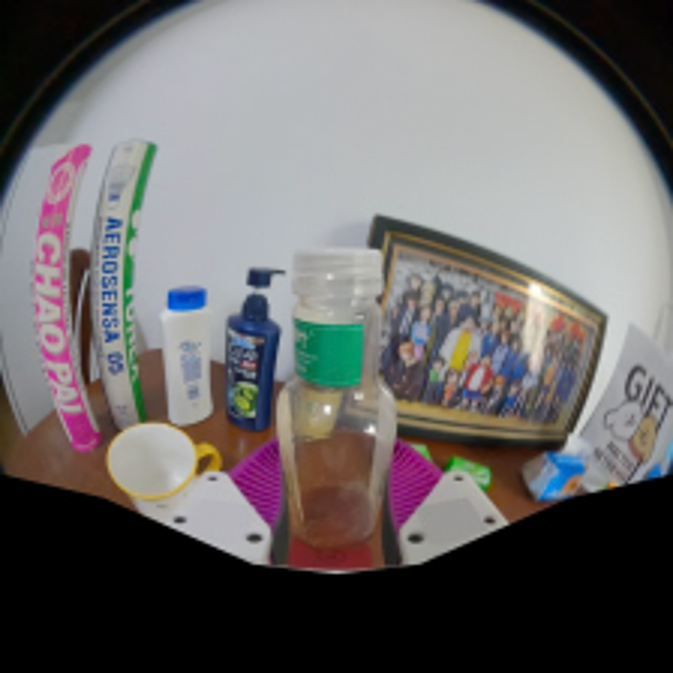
**In this photo, does pixel (241, 313) lie less than 50 centimeters from the point the shot was taken from?**
Yep

**Tell me which of the blue cap seen at (187, 298) and pixel (407, 169) is more distant from the lens.**
Pixel (407, 169) is further away.

**Where along the depth axis is pixel (268, 190), counting from the camera in centimeters?**
Depth: 42.3 centimeters.

